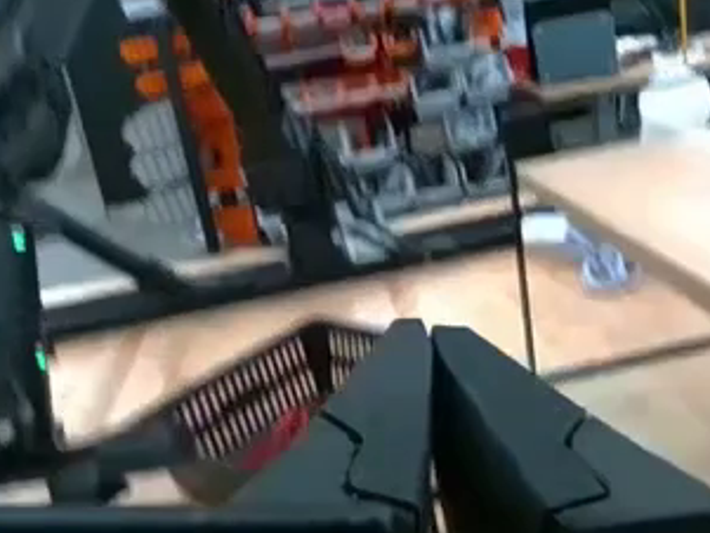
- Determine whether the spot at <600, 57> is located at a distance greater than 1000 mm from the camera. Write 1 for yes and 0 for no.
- 1
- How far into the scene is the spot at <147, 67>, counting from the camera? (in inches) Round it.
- 104 in.
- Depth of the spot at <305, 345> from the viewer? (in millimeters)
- About 529 mm.
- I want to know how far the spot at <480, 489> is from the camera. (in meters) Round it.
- Somewhere near 0.08 m.
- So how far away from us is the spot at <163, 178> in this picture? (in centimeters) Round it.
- 283 cm from the camera.
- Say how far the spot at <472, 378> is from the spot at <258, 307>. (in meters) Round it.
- Roughly 0.66 m in a straight line.
